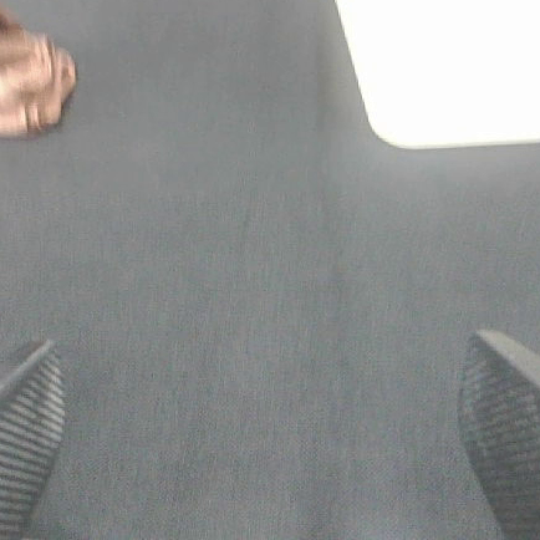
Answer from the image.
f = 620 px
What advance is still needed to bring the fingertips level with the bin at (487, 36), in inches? 11.1 inches
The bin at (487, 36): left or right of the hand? right
